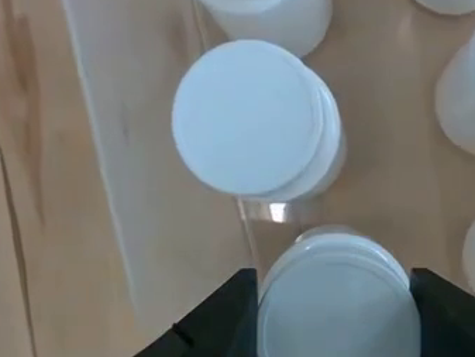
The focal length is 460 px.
**Question:** Does the round cap near (248, 100) measure wider than 76 millimetres across? True or false?
**Answer:** False.

